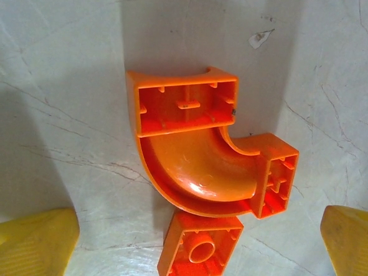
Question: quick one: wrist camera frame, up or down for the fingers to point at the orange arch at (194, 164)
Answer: up

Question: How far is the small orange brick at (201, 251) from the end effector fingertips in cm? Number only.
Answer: 2.8

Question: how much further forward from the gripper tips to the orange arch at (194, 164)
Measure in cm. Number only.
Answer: 0.5

